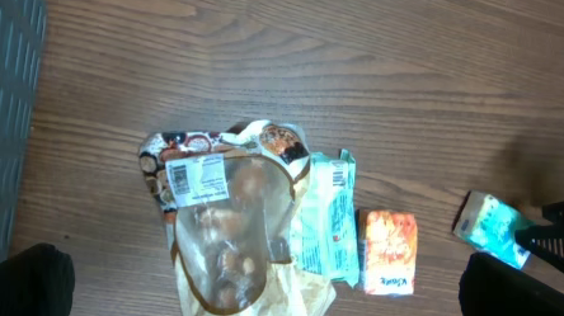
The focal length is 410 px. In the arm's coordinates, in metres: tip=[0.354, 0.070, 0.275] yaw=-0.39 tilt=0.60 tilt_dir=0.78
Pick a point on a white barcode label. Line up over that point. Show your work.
White barcode label: pixel (198, 184)
Where the gripper would land: (181, 192)
Gap right in the picture ≈ 0.013 m
Gap up in the picture ≈ 0.007 m
Picture right, in the arm's axes = (cos(yaw), sin(yaw)) = (cos(-0.39), sin(-0.39)) = (0.925, -0.380)
Picture up, in the arm's axes = (-sin(yaw), cos(yaw)) = (0.380, 0.925)
Move = gap right × picture right + gap up × picture up = 0.013 × (0.925, -0.380) + 0.007 × (0.380, 0.925) = (0.015, 0.002) m
Target = tip + move = (0.354, 0.070) + (0.015, 0.002) = (0.369, 0.072) m
Distance to move = √(0.015² + 0.002²) = 0.015 m
Already lined up (within 0.02 m)? 0.015 < 0.02, so yes
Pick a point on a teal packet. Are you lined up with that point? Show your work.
Teal packet: pixel (322, 226)
Where the gripper would land: (181, 192)
Gap right in the picture ≈ 0.127 m
Gap up in the picture ≈ -0.032 m
Picture right, in the arm's axes = (cos(yaw), sin(yaw)) = (cos(-0.39), sin(-0.39)) = (0.925, -0.380)
Picture up, in the arm's axes = (-sin(yaw), cos(yaw)) = (0.380, 0.925)
Move = gap right × picture right + gap up × picture up = 0.127 × (0.925, -0.380) + (-0.032) × (0.380, 0.925) = (0.105, -0.078) m
Target = tip + move = (0.354, 0.070) + (0.105, -0.078) = (0.459, -0.008) m
Distance to move = √(0.105² + (-0.078)²) = 0.131 m
Lined up (within 0.02 m)? 0.131 ≥ 0.02, so no
